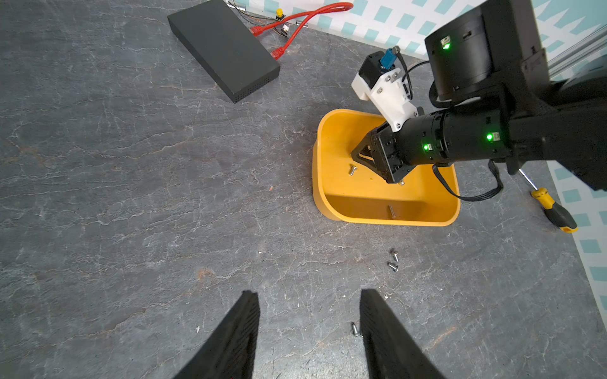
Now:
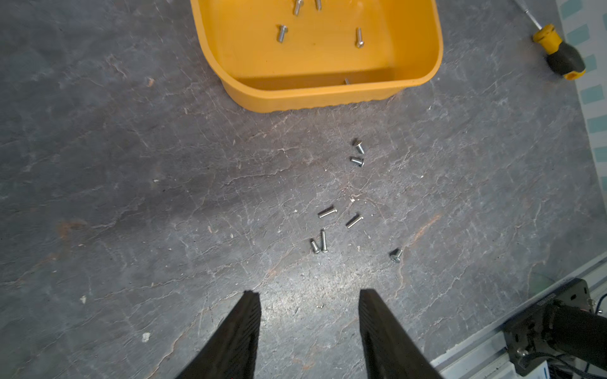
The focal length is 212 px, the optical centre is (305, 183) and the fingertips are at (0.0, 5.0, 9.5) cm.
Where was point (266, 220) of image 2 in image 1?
[323, 298]
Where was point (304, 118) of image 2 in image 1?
[359, 227]
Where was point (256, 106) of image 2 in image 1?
[331, 216]
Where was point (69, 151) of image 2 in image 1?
[218, 223]
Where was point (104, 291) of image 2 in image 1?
[211, 326]
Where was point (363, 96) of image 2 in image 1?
[403, 223]
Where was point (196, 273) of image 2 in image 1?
[270, 329]
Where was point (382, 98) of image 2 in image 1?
[414, 225]
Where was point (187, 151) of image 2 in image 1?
[282, 236]
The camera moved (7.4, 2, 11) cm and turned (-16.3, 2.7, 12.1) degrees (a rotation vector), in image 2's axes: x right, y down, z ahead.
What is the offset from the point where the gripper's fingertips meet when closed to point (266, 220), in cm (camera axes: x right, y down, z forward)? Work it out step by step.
Same point in image 1: (323, 298)
Lens distortion: small
With the camera's turn undone = (323, 298) rotated by (16.3, -2.7, -12.1) degrees = (327, 224)
Shift in x = 327 − 266 = 61 px
Pixels from centre = 327 − 305 = 22 px
Depth = (focal length × move right − pixels from centre × move ahead) / shift = (212 × 7.4 − 22 × 11) / 61 = (1568.8 − 242) / 61 = 1326.8 / 61 = 21.8 cm
Right of the camera ≈ -4.0 cm
Down from the camera ≈ 3.5 cm
From the fingertips = (right, down, depth) − fingertips = (-4.0, 3.5, 21.8) − (0.0, 5.0, 9.5) = (-4.0, -1.5, 12.3) cm
Would closing now pinch that exact spot? no
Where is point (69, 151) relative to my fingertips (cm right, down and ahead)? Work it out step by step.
Same point in image 1: (218, 223)
Lens distortion: small
With the camera's turn undone = (218, 223) rotated by (16.3, -2.7, -12.1) degrees = (212, 181)
Shift in x = 212 − 69 = 143 px
Pixels from centre = 212 − 305 = -93 px
Depth = (focal length × move right − pixels from centre × move ahead) / shift = (212 × 7.4 − (-93) × 11) / 143 = (1568.8 − (-1023)) / 143 = 2591.8 / 143 = 18.1 cm
Right of the camera ≈ -20.3 cm
Down from the camera ≈ -2.6 cm
From the fingertips = (right, down, depth) − fingertips = (-20.3, -2.6, 18.1) − (0.0, 5.0, 9.5) = (-20.3, -7.6, 8.6) cm
Would closing now pinch that exact spot? no
